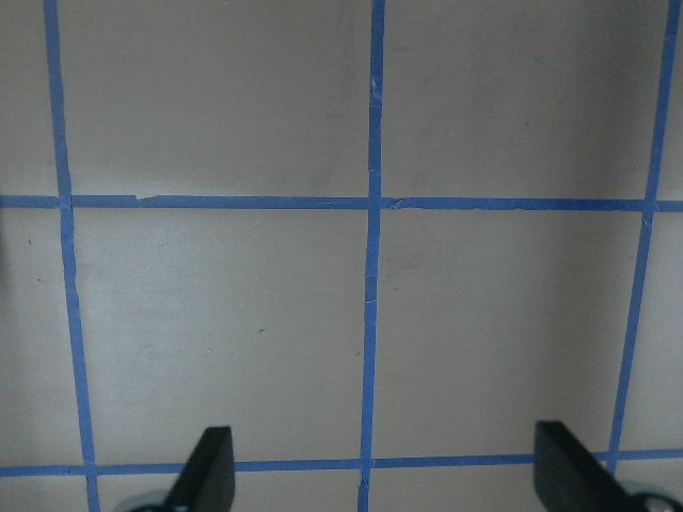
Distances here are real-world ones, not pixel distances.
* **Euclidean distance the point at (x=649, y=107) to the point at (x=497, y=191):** 143 mm
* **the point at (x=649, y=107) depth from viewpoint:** 409 mm
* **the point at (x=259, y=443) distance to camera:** 446 mm
